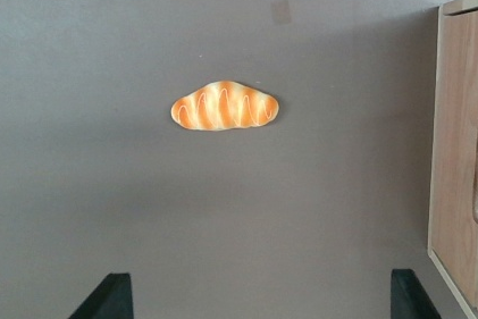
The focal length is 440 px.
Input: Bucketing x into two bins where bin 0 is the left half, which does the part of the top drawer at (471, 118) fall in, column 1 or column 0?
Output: column 1
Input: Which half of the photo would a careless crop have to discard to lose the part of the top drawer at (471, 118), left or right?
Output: right
